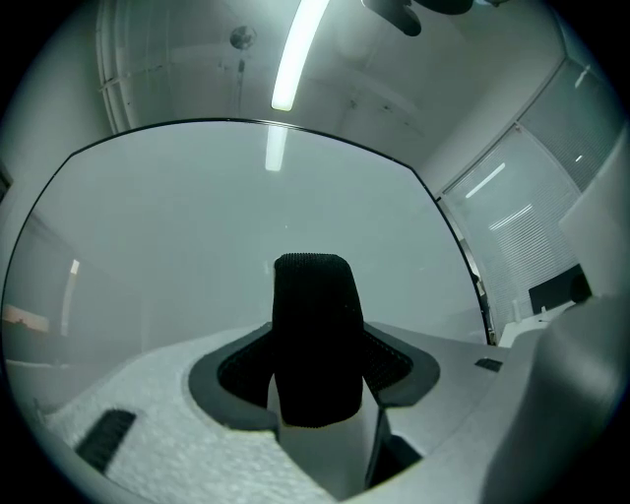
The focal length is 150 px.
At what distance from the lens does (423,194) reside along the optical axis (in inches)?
13.08

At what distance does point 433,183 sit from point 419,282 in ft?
6.970

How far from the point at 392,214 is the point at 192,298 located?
0.274m

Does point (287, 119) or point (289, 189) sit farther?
point (287, 119)

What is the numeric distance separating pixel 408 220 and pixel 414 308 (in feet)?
0.500

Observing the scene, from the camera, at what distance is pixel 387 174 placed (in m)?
0.297

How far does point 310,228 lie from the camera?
155 millimetres

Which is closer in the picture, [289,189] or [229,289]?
[229,289]

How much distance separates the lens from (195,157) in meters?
0.151

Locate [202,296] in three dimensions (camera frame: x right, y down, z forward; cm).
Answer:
(-8.6, 3.5, 9.4)

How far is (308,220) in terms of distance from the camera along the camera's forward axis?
0.160 m

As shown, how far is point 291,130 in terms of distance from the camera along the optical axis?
259 mm

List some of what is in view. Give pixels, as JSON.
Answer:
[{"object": "ceiling light strip", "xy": [295, 48]}]

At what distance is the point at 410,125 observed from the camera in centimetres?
141.6

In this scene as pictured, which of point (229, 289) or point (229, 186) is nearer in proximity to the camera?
point (229, 289)

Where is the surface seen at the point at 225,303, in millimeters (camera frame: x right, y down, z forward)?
(-68, 40, 99)

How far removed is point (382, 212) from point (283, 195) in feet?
0.494

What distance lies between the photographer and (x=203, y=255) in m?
0.108
